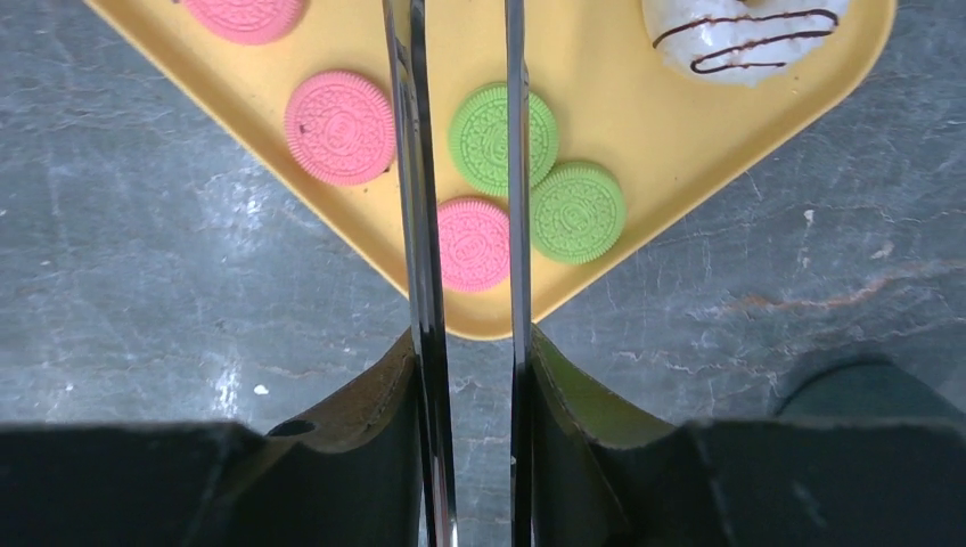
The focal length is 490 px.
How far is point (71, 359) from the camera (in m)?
0.25
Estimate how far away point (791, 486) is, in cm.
3.2
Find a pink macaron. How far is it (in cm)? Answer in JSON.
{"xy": [474, 221], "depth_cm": 21.3}
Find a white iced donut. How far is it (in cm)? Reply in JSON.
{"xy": [733, 40], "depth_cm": 16.3}
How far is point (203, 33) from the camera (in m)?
0.18
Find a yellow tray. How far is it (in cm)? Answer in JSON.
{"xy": [672, 130], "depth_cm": 20.6}
